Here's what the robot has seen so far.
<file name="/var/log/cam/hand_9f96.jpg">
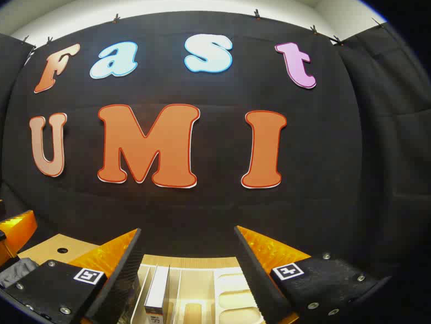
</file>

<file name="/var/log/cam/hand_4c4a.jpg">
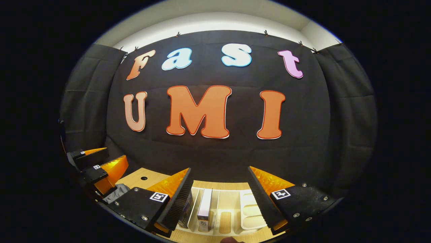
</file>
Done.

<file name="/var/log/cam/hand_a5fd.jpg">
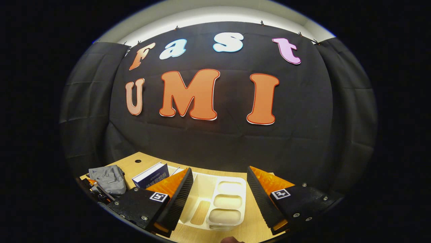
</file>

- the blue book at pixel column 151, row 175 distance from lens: 259mm
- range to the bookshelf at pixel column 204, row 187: 362mm
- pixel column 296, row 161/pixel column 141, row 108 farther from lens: pixel column 141, row 108
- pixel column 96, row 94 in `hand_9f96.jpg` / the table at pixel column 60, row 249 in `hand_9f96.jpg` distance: 800mm
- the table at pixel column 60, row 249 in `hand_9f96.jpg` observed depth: 466mm
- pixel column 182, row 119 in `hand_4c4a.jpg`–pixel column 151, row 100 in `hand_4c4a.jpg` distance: 261mm
